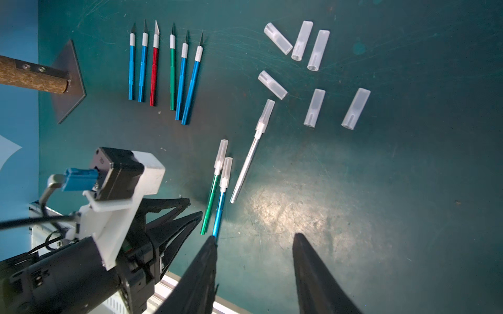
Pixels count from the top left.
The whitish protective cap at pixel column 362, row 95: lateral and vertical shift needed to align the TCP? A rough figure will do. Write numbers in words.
right: one hundred sixteen millimetres, up: fifty millimetres
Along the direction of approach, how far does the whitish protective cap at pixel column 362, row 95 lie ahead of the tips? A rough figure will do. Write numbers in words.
one hundred twenty-nine millimetres
